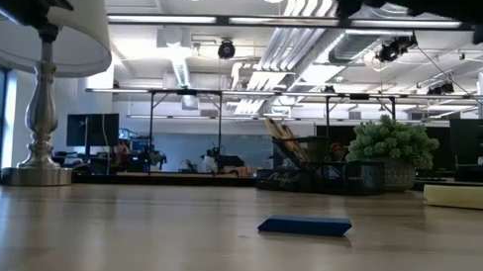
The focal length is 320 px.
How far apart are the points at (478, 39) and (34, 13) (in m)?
0.486
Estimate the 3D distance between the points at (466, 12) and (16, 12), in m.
0.474
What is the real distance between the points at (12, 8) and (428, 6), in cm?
43.6
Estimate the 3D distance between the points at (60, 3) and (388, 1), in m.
0.353
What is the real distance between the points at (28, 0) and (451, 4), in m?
0.442
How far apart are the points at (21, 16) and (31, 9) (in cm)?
1.4
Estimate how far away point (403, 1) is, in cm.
33.5
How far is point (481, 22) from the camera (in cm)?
33.7
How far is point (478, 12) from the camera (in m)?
0.325
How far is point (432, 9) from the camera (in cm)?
33.6
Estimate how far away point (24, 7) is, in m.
0.354
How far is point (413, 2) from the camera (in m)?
0.333
